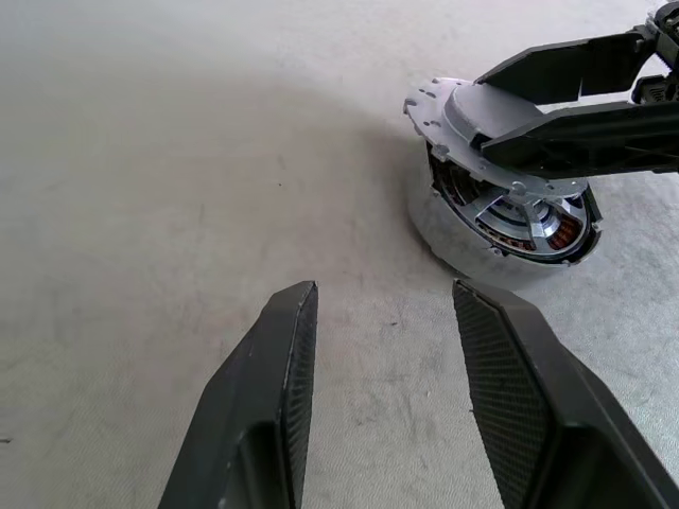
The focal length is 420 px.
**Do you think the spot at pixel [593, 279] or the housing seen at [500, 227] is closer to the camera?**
The housing seen at [500, 227].

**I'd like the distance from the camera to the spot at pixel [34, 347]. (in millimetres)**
About 128 mm.

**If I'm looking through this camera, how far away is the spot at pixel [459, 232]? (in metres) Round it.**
About 0.18 m.

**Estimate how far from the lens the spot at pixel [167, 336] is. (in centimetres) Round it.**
About 14 cm.

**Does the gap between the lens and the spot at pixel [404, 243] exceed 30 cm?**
No.

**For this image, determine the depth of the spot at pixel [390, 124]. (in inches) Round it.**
About 9 in.

